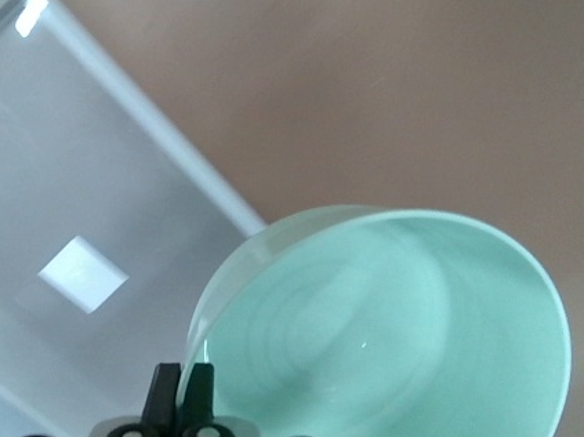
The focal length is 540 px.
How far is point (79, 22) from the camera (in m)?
0.31
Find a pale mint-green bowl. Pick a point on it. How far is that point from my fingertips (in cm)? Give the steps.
Where the fingertips would meet: pixel (183, 394), depth ~ 16.4 cm
Pale mint-green bowl: pixel (395, 337), depth ~ 20.7 cm
Forward = object depth - fingertip depth = 20.7 - 16.4 = 4.3 cm
Right of the fingertips ~ 8.0 cm
Down from the fingertips ~ -0.6 cm
Straight-line distance = sqrt(forward**2 + right**2 + down**2) = sqrt(4.3**2 + 8.0**2 + (-0.6)**2) = 9.1 cm
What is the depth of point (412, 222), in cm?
18.8
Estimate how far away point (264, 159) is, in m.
0.35
